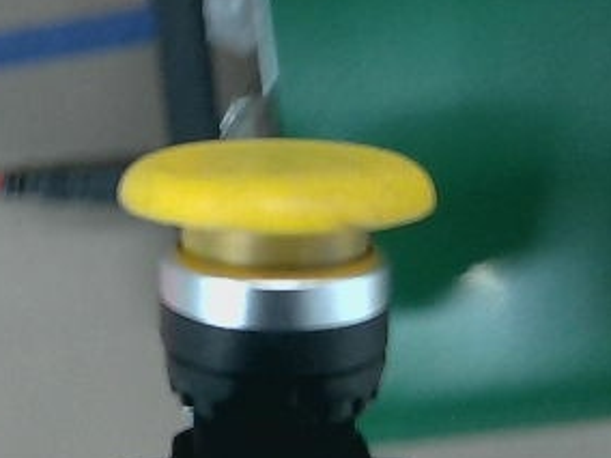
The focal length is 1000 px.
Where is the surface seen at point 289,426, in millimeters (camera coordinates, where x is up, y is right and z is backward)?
(-23, -2, -119)

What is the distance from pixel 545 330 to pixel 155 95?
12.1cm

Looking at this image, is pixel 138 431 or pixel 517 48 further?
pixel 138 431

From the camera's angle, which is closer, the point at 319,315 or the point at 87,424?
the point at 319,315

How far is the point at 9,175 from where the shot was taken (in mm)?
273

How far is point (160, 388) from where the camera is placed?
29.2 centimetres

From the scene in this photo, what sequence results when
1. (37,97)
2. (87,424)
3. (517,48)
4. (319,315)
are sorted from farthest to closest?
(87,424) > (37,97) > (517,48) > (319,315)

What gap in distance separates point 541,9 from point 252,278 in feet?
0.341

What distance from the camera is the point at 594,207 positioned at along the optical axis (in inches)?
8.05

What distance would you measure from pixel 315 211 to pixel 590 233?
101 millimetres

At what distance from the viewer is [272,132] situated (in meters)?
0.201

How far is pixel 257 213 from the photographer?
0.396ft

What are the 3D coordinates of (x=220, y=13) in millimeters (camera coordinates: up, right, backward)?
(49, -19, -222)

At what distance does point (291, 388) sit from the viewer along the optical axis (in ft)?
0.386

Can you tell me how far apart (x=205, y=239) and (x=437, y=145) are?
87mm

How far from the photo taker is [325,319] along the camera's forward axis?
0.118 metres

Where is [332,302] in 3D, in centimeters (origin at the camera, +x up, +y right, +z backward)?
(-0.8, 0.3, -11.8)

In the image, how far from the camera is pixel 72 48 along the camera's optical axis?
0.266m

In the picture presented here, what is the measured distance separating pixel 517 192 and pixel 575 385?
0.140ft

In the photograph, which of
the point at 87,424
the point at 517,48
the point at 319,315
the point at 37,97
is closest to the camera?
the point at 319,315

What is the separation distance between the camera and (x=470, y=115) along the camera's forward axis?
19.9 cm
